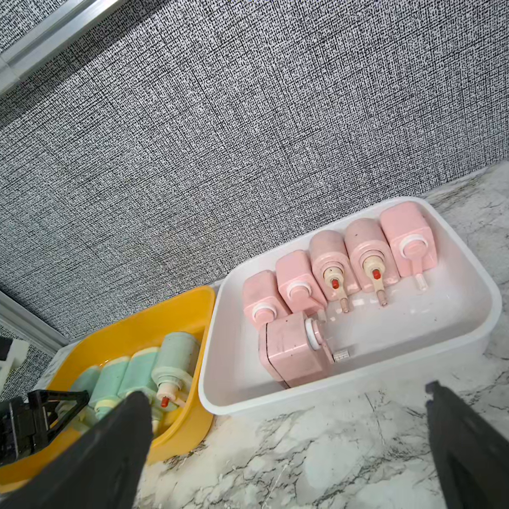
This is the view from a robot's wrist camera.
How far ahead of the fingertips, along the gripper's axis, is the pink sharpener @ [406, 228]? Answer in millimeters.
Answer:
284 mm.
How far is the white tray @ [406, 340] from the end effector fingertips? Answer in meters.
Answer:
0.306 m from the fingertips.
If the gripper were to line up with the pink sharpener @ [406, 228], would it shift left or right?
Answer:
It's right for the pink sharpener @ [406, 228].
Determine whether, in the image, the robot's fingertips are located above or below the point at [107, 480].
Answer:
The robot's fingertips appear above the point at [107, 480] in the image.
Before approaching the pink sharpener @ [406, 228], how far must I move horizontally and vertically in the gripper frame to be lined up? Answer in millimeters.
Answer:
The gripper should go 154 mm right and 59 mm down.
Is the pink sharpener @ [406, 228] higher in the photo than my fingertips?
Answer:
Yes.
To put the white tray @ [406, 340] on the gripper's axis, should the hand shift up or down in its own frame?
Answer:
In the end effector's frame, the vertical direction toward the white tray @ [406, 340] is down.
